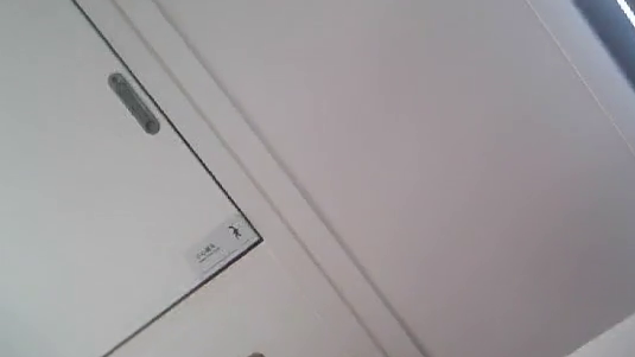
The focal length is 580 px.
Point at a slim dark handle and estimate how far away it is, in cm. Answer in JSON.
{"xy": [134, 103], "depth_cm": 124.2}
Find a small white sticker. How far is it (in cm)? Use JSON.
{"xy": [222, 246], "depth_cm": 127.7}
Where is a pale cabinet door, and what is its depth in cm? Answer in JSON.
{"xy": [120, 237], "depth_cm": 130.0}
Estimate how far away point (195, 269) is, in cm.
129.4
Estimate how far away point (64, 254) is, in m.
1.318
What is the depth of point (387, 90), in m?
1.183
